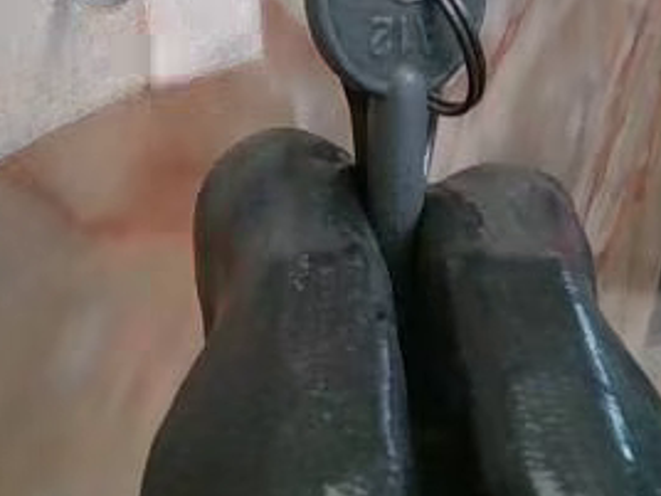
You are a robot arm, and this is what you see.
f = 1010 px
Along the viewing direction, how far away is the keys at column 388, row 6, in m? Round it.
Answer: Somewhere near 0.08 meters.
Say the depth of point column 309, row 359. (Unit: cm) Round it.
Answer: I'd estimate 6 centimeters.
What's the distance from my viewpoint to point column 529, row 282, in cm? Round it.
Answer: It's about 7 centimeters away.
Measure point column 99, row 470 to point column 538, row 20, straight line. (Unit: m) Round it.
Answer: My estimate is 0.23 meters.
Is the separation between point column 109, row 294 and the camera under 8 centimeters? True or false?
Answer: false
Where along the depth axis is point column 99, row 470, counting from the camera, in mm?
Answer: It's 180 millimeters away.
